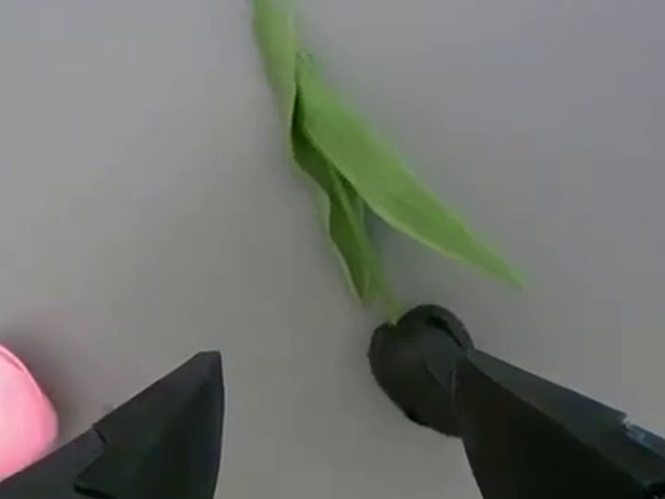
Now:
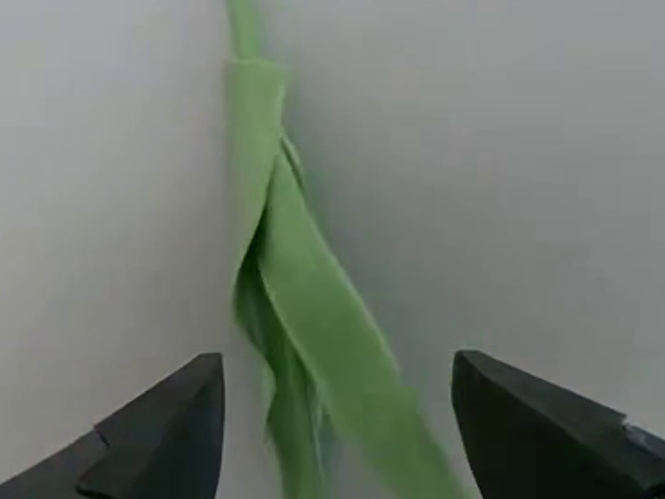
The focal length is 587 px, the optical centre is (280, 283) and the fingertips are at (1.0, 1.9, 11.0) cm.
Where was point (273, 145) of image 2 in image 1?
[292, 50]
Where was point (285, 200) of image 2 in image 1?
[312, 84]
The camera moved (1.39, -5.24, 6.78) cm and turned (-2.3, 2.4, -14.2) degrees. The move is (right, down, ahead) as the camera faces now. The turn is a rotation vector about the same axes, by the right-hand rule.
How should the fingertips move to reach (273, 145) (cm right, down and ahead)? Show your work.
In image 1: (292, 50)
Lens distortion: small
Corrected for the turn = (292, 50) rotated by (2.3, -2.4, 14.2) degrees = (328, 30)
Disparity in y = 30 - 145 = -115 px
Pixels from centre = 30 - 283 = -253 px
Depth = (focal length * move down - pixels from centre * move ahead) / disparity = (587 * (-5.24) - (-253) * 6.78) / (-115) = (-3075.88 - (-1715.34)) / (-115) = -1360.54 / (-115) = 11.8 cm
Right of the camera = (x - centre x) * depth / focal length = (273 - 280) * 11.8 / 587 = -0.1 cm
Down from the camera = (y - centre y) * depth / focal length = (145 - 283) * 11.8 / 587 = -2.8 cm
Offset = (right, down, depth) - fingertips = (-0.1, -2.8, 11.8) - (1.0, 1.9, 11.0) = (-1.1, -4.7, 0.8) cm
Would closing now pinch that exact spot? no
